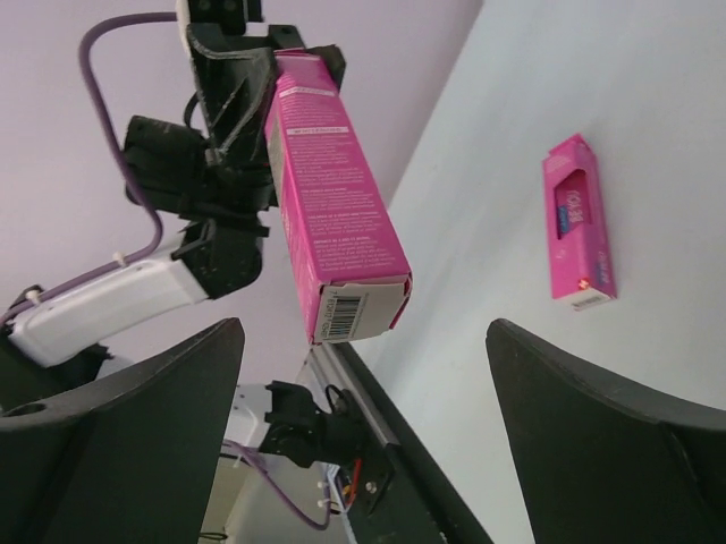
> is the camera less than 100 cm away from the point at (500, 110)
yes
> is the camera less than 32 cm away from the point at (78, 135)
no
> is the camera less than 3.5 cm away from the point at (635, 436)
no
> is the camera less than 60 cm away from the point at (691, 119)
yes
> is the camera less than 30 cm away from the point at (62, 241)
no
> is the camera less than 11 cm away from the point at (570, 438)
yes
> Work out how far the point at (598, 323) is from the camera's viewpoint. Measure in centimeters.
36.8
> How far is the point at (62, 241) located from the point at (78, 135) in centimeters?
17.2
